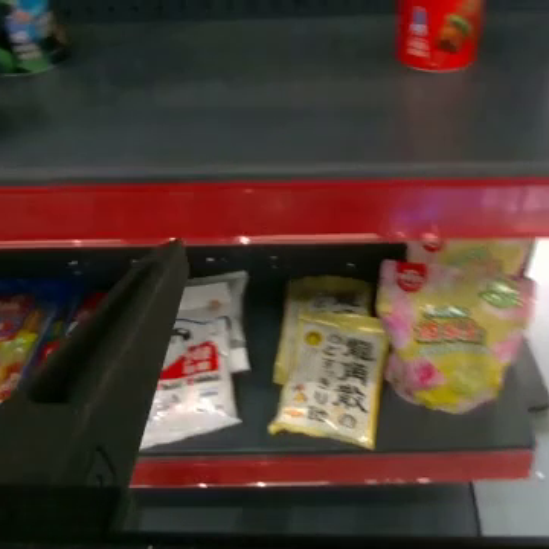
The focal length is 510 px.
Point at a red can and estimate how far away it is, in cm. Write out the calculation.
Position in the image: (441, 31)
Edges: (397, 35), (479, 35)
Size in pixels = 479 - 397 = 82 px
Actual size: about 6.7 cm
Distance from the camera = focal length * actual size / size in pixels = 510 * 6.7 / 82 = 41.7 cm
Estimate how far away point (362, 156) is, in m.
0.33
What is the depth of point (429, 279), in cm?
59.0
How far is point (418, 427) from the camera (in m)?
0.66
